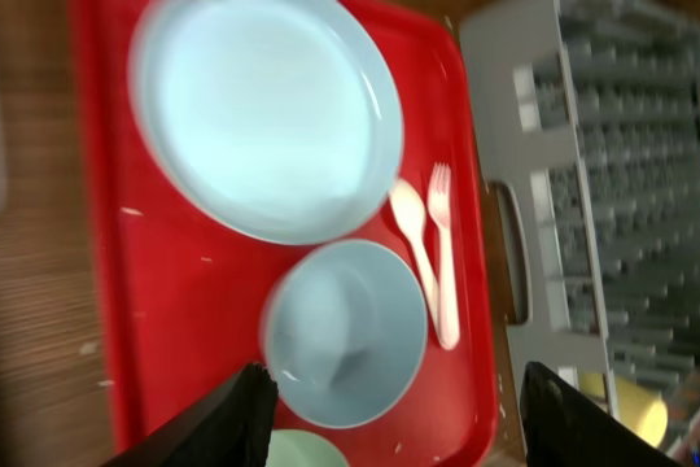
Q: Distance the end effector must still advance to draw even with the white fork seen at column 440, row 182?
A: I'd say 292 millimeters.
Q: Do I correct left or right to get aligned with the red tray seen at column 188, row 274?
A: The answer is left.
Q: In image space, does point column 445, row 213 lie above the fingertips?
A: Yes.
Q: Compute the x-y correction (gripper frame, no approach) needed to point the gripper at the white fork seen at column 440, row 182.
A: Shift 37 millimeters right and 52 millimeters down.
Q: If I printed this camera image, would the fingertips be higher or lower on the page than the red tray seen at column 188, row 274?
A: The fingertips are lower in the camera image.
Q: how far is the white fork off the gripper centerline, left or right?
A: About 37 millimeters right.
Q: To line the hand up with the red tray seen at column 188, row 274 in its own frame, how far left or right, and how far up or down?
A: Move 128 millimeters left and 62 millimeters down.
